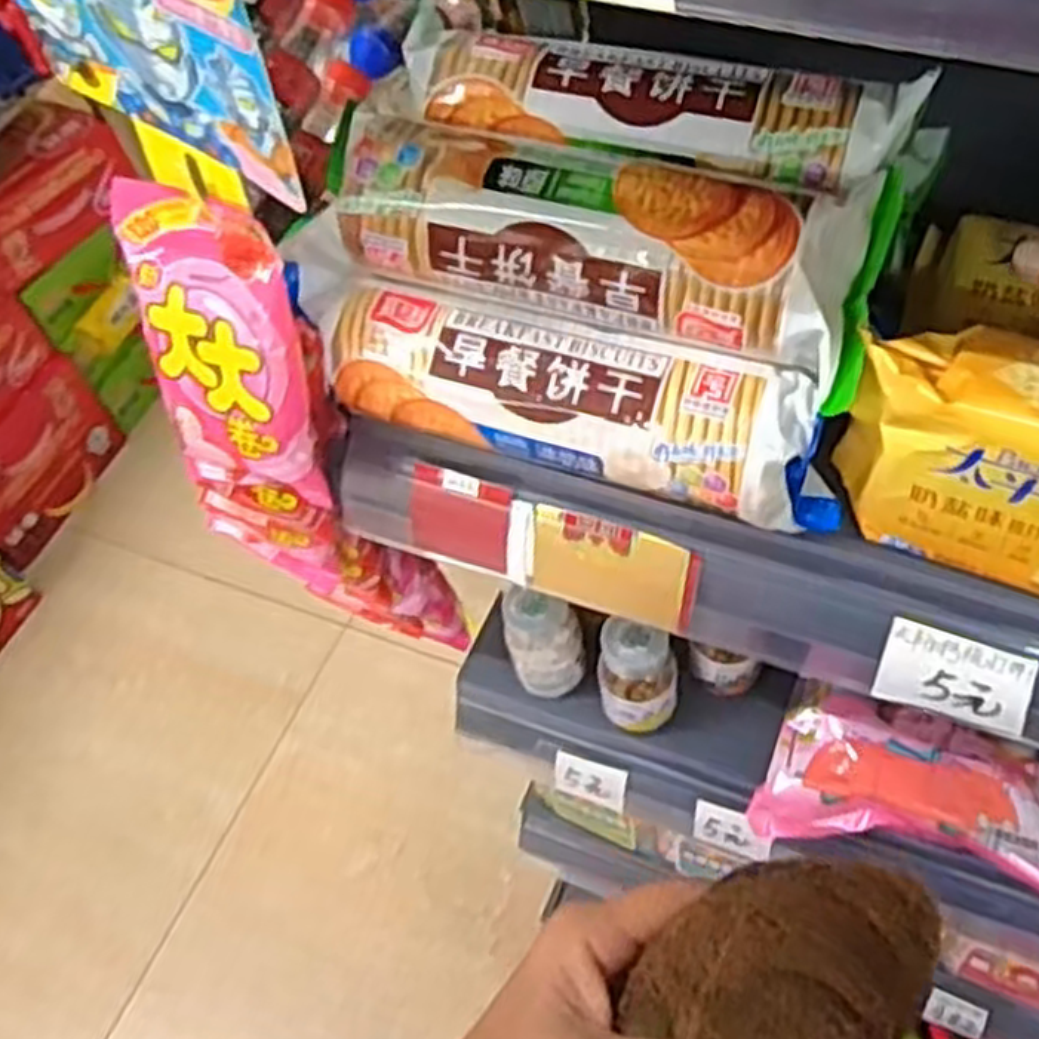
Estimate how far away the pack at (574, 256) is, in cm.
38.2
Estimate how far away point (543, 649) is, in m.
0.601
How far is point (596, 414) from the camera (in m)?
0.383
